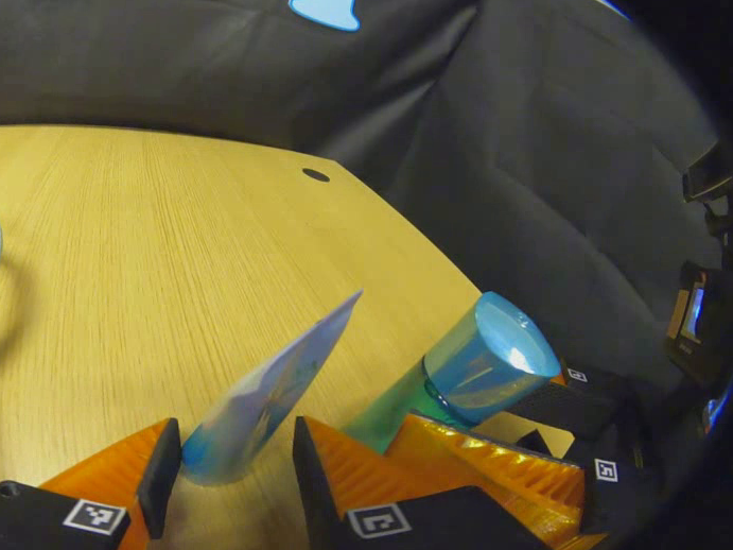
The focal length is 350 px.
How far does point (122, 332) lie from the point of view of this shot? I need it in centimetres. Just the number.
15
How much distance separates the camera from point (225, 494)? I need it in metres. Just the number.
0.12
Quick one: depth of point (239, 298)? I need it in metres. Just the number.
0.23
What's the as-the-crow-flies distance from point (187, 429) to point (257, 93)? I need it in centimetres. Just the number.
63
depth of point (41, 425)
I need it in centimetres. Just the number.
8
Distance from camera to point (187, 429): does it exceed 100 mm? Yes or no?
yes
